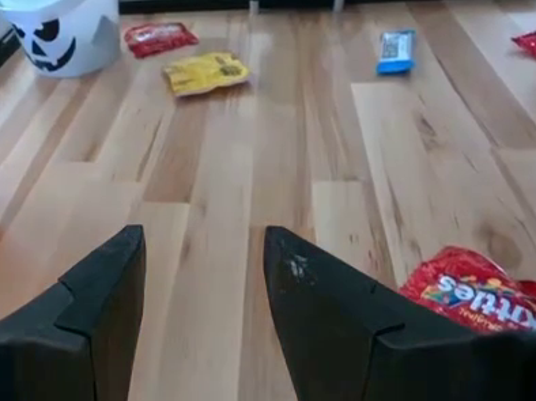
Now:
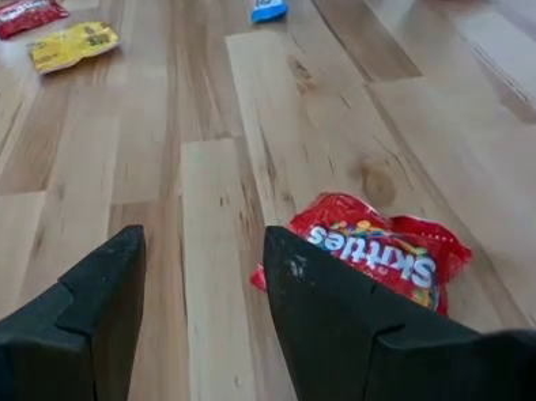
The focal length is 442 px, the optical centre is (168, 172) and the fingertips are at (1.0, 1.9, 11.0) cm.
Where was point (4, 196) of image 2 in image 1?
[152, 202]
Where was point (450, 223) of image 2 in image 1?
out of view
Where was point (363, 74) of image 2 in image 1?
[490, 138]
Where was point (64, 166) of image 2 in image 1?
[205, 184]
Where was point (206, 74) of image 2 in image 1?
[332, 117]
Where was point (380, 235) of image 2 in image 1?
[510, 295]
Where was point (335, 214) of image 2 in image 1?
[464, 267]
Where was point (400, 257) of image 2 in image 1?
[530, 317]
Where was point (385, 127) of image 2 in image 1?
[512, 193]
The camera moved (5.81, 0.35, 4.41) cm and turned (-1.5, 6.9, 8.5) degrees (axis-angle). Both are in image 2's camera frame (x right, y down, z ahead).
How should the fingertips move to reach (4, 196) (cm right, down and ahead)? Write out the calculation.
Match in image 1: (152, 202)
Lens distortion: small
Corrected for the turn = (152, 202) rotated by (1.5, -6.9, -8.5) degrees = (102, 197)
Shift in x = 102 - 4 = 98 px
Pixels from centre = 102 - 168 = -66 px
Depth = (focal length · move right - pixels from centre · move ahead) / shift = (442 · 5.81 - (-66) · 4.41) / 98 = (2568.02 - (-291.06)) / 98 = 2859.08 / 98 = 29.2 cm
Right of the camera = (x - centre x) · depth / focal length = (4 - 168) · 29.2 / 442 = -10.8 cm
Down from the camera = (y - centre y) · depth / focal length = (196 - 172) · 29.2 / 442 = 1.6 cm
From the fingertips = (right, down, depth) - fingertips = (-10.8, 1.6, 29.2) - (1.0, 1.9, 11.0) = (-11.8, -0.3, 18.2) cm
Would the fingertips close on that exact spot? no
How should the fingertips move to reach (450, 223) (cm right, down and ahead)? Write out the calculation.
Match in image 1: out of view, so can't triangulate
Depth ≈ 22.1 cm
Right of the camera ≈ 14.3 cm
Down from the camera ≈ 2.6 cm
From the fingertips = (right, down, depth) - fingertips = (14.3, 2.6, 22.1) - (1.0, 1.9, 11.0) = (13.3, 0.7, 11.1) cm
Would the fingertips close on that exact spot? no
